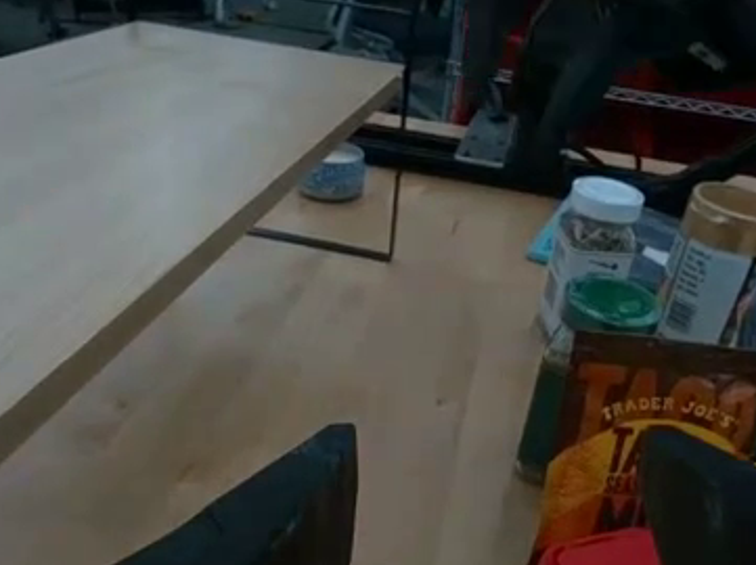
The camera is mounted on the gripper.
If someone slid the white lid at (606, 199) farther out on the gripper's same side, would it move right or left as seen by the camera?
right
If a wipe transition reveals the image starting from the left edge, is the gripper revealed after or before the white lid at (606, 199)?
before
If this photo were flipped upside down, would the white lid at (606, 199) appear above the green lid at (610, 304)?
no
